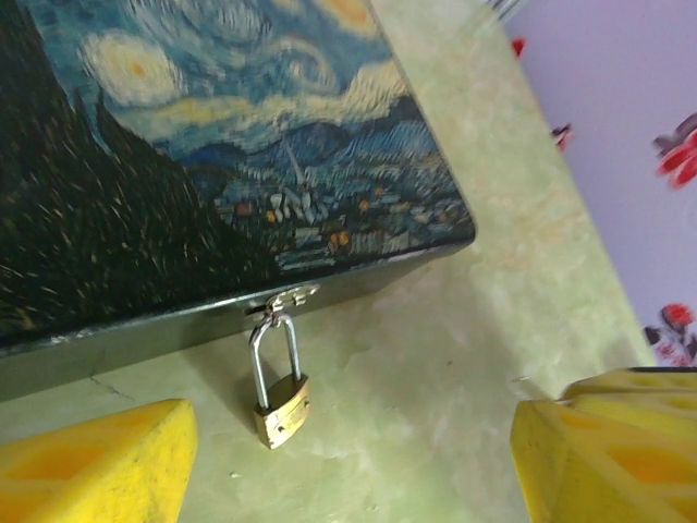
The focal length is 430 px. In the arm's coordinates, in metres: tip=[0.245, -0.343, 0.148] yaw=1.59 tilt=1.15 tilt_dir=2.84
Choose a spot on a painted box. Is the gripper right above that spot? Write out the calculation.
Painted box: at (218, 163)
Where the gripper would land: (264, 424)
Offset right in the image ≈ -0.030 m
Offset up in the image ≈ 0.086 m
Image right, in the arm's axes = (cos(yaw), sin(yaw)) = (cos(1.59), sin(1.59)) = (-0.019, 1.000)
Image up, in the arm's axes = (-sin(yaw), cos(yaw)) = (-1.000, -0.019)
Move = offset right · image right + offset up · image up = -0.030 · (-0.019, 1.000) + 0.086 · (-1.000, -0.019) = (-0.085, -0.032) m
Target = tip + move = (0.245, -0.343) + (-0.085, -0.032) = (0.160, -0.375) m
Length of the move = √((-0.085)² + (-0.032)²) = 0.091 m
Lined up (within 0.02 m)? 0.091 ≥ 0.02, so no
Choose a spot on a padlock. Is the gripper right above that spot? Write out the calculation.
Padlock: at (281, 409)
Where the gripper would land: (264, 424)
Offset right in the image ≈ 0.034 m
Offset up in the image ≈ 0.019 m
Image right, in the arm's axes = (cos(yaw), sin(yaw)) = (cos(1.59), sin(1.59)) = (-0.019, 1.000)
Image up, in the arm's axes = (-sin(yaw), cos(yaw)) = (-1.000, -0.019)
Move = offset right · image right + offset up · image up = 0.034 · (-0.019, 1.000) + 0.019 · (-1.000, -0.019) = (-0.020, 0.034) m
Target = tip + move = (0.245, -0.343) + (-0.020, 0.034) = (0.225, -0.309) m
Length of the move = √((-0.020)² + 0.034²) = 0.039 m
Lined up (within 0.02 m)? 0.039 ≥ 0.02, so no
